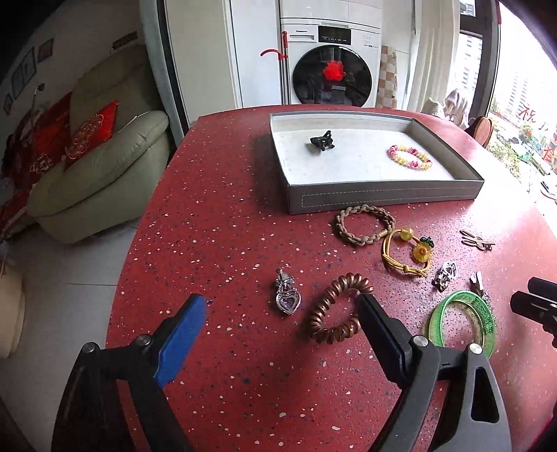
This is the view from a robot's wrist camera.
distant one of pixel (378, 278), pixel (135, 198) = pixel (135, 198)
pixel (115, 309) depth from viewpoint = 155 mm
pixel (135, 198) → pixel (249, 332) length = 953 mm
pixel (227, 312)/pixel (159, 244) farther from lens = pixel (159, 244)
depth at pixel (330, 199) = 201 mm
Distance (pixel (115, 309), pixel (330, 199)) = 241 mm
